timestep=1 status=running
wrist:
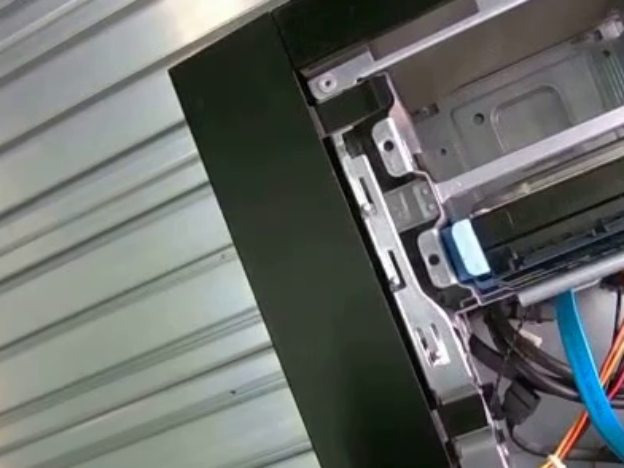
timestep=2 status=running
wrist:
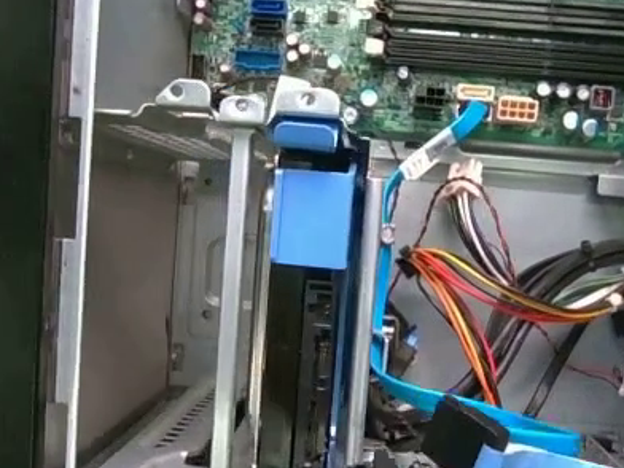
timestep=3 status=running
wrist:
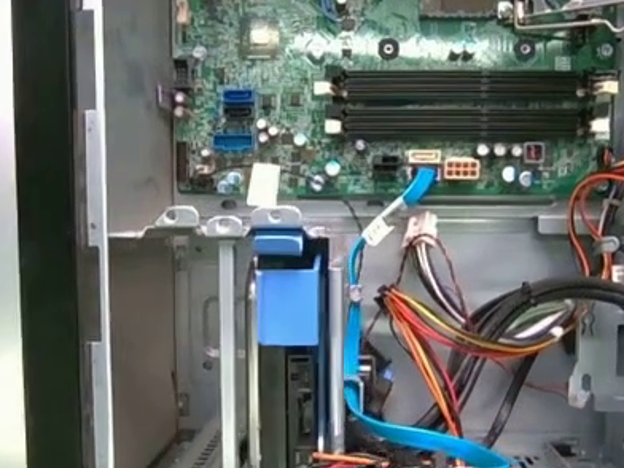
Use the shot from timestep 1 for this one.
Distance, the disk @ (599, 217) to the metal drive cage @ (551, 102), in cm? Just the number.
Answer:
16.5
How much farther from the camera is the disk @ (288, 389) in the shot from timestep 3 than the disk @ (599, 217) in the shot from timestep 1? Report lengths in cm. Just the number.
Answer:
4.8
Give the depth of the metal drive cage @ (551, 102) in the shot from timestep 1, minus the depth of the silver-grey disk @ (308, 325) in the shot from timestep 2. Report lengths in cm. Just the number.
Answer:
14.2
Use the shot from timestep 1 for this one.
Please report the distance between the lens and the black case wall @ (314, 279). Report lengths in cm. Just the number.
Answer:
17.6
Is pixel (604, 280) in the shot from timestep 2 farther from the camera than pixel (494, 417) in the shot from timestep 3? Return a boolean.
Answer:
false
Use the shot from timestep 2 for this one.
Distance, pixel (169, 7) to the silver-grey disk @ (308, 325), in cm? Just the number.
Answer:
18.4
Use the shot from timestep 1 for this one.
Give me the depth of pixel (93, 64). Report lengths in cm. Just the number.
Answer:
39.5
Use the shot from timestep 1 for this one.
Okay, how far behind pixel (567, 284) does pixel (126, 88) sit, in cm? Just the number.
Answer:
20.7
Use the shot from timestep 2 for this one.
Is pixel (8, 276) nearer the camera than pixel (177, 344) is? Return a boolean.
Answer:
true
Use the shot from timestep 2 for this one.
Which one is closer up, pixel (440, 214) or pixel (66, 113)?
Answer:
pixel (66, 113)
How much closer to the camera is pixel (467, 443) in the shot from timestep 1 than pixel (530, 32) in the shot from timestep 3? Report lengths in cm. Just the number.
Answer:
17.7
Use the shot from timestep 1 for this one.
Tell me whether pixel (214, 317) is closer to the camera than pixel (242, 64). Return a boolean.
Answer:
false
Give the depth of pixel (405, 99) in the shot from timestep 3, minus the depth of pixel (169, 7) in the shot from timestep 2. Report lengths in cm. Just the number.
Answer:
5.5
